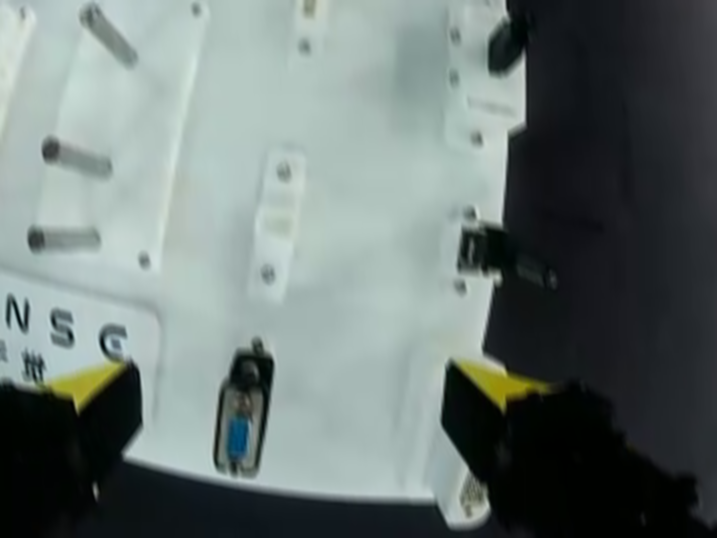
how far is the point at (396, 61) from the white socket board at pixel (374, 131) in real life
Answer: 3.4 cm
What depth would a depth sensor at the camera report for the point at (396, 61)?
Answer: 16.5 cm
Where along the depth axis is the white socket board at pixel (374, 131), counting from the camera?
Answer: 16.7 cm
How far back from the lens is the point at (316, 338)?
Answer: 17.0 cm
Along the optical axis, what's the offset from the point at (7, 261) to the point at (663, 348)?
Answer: 5.6 cm
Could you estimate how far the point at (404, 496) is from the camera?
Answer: 18.3 cm
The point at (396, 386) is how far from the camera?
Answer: 17.6 cm
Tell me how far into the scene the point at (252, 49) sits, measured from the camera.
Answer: 15.8 cm
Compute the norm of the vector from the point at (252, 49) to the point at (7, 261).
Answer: 15.2 cm
